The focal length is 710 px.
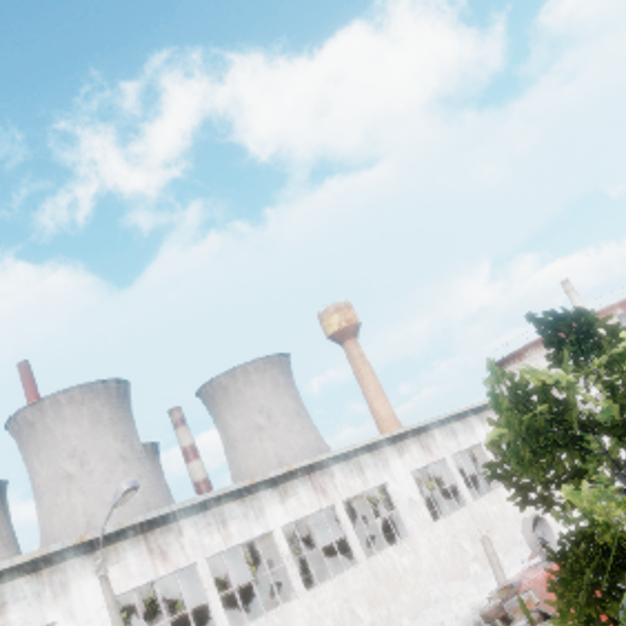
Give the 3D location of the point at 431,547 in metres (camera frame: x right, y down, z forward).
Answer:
(5.19, 10.78, 35.02)

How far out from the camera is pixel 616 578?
34.9 ft

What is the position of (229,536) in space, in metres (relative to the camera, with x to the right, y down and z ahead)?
(-3.36, 8.21, 26.92)

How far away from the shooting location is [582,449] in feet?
38.7

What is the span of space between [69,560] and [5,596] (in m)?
2.31

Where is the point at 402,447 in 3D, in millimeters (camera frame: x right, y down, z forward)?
(4164, 6571, 37229)

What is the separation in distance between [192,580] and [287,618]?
21.1m

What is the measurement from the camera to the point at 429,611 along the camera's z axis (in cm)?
3278

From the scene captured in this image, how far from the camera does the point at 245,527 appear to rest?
2765 centimetres

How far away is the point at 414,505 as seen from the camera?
35.6 m

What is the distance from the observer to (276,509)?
2920 centimetres

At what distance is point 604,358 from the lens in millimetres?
10664

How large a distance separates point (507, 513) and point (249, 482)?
60.6 ft

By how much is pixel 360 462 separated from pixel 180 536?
11.3m

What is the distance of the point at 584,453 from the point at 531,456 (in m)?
0.91

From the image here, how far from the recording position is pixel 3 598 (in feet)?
65.9

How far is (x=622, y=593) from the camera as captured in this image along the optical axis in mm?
10642

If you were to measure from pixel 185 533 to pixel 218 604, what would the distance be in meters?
2.63
